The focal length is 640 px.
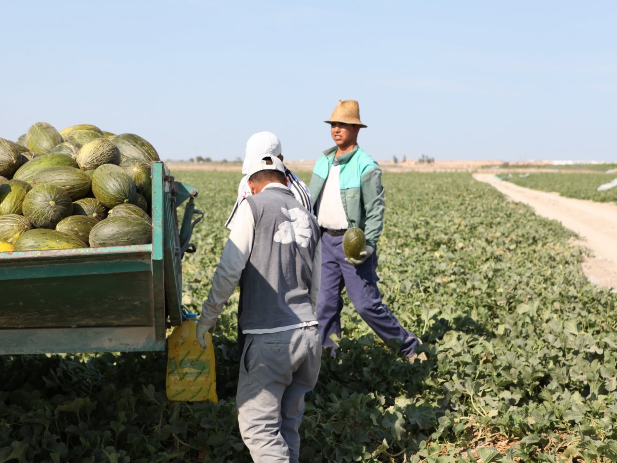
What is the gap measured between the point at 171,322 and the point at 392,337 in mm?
2433

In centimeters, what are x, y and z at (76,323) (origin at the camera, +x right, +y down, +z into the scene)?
(-118, 47, 323)

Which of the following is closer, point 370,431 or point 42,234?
point 42,234

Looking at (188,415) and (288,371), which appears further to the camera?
(188,415)

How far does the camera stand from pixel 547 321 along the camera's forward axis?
6840 mm

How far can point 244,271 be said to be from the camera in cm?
348

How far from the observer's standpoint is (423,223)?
51.4 feet

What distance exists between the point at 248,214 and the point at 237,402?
1.01 meters

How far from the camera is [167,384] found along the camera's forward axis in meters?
3.67

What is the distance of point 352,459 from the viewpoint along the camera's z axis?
400 cm

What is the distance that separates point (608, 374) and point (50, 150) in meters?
4.44

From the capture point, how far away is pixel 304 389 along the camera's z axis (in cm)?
358

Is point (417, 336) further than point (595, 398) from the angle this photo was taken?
Yes

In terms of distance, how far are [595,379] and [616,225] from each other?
15.8m

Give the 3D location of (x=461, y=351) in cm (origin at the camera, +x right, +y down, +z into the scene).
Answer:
(132, 104, 551)

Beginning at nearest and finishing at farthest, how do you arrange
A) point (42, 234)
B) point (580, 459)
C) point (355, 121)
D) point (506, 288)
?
point (42, 234) < point (580, 459) < point (355, 121) < point (506, 288)

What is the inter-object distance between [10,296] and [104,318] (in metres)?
0.47

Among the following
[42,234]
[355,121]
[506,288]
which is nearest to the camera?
[42,234]

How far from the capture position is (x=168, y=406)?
4403 millimetres

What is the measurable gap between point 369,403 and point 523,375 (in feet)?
3.94

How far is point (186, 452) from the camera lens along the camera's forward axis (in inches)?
156

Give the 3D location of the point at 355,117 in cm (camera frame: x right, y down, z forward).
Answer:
(41, -99, 554)

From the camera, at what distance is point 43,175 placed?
145 inches
